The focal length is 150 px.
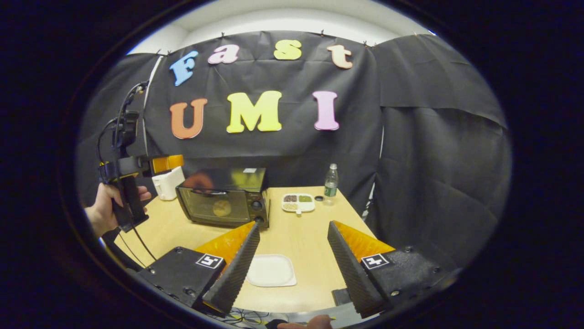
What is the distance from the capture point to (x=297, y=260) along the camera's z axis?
0.358 m

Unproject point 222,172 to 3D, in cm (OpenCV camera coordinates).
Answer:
(-30.4, 2.3, 57.9)

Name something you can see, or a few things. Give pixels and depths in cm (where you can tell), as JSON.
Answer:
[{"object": "bench", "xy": [301, 237], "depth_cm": 46.0}, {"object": "water bottle", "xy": [331, 181]}, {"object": "bare white plate", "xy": [270, 270], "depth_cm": 31.4}, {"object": "electric oven", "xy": [224, 201], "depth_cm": 44.5}, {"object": "divided dish", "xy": [298, 203], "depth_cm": 65.0}]

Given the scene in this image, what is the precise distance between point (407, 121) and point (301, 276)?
104.0cm

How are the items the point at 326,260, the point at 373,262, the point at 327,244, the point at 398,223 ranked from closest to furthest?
1. the point at 373,262
2. the point at 326,260
3. the point at 327,244
4. the point at 398,223

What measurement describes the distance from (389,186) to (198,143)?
1.342m

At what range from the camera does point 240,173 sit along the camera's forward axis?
0.577 m

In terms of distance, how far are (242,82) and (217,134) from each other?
436 mm

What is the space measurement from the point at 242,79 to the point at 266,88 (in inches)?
7.37

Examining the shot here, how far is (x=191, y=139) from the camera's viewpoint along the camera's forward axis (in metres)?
0.804

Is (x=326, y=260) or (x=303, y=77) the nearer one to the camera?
(x=326, y=260)

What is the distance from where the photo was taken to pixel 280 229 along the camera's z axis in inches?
19.86

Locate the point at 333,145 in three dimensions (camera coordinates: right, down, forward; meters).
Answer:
(0.270, -0.169, 0.928)

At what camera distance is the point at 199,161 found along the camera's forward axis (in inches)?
33.61

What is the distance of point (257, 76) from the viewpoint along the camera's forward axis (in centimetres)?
78.8

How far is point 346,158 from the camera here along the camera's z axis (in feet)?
3.149

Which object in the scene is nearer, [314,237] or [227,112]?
[314,237]

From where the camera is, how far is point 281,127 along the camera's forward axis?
0.894 meters
